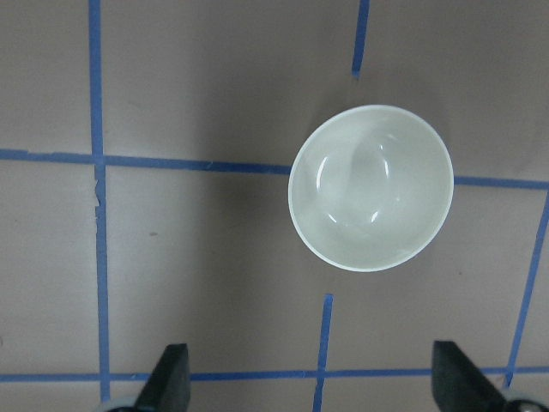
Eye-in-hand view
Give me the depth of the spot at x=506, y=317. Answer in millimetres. 513 mm.
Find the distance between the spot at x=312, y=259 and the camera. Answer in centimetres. 46.7 cm.
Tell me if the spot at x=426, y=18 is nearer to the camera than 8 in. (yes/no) No.
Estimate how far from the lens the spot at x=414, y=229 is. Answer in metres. 0.434 m.
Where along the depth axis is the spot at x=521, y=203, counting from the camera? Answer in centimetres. 47.8 cm.
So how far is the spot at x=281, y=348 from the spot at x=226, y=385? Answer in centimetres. 8.3 cm.
